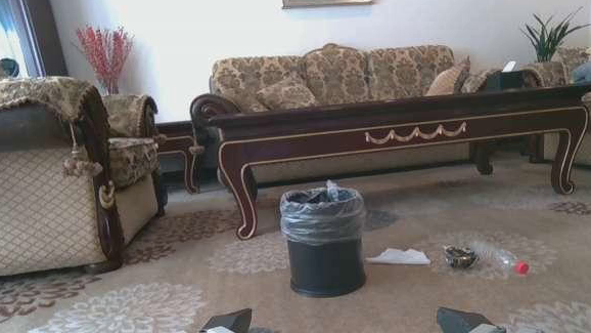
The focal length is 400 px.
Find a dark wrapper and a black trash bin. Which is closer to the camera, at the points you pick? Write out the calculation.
Dark wrapper: pixel (461, 256), depth ≈ 118.0 cm
Black trash bin: pixel (323, 241), depth ≈ 106.5 cm
Compare the depths: 106.5 < 118.0
Answer: black trash bin
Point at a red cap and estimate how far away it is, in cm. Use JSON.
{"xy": [521, 267], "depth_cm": 108.8}
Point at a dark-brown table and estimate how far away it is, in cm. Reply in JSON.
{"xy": [405, 128], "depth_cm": 169.9}
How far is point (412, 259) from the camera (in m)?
1.286
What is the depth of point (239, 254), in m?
1.520
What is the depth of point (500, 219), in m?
1.631
